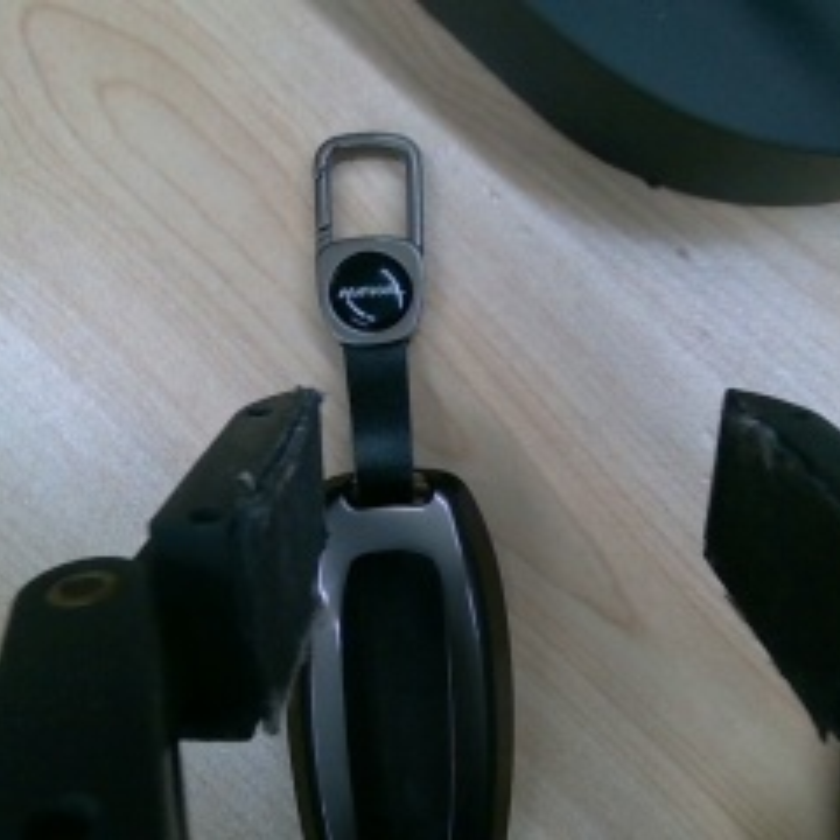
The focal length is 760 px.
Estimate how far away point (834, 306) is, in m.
0.158
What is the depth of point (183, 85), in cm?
15.2
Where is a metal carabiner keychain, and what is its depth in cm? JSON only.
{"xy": [400, 708], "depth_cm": 13.1}
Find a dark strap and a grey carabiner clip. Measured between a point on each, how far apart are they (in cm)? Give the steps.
Dark strap: at (372, 358), depth ≈ 14.3 cm
Grey carabiner clip: at (369, 267), depth ≈ 14.4 cm
Gap in the image plane ≈ 1.7 cm
Depth gap = 14.4 - 14.3 = 0.1 cm
Distance = √(gap in the image plane² + depth gap²) = √(1.7² + 0.1²) = 1.7 cm
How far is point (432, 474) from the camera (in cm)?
14.2
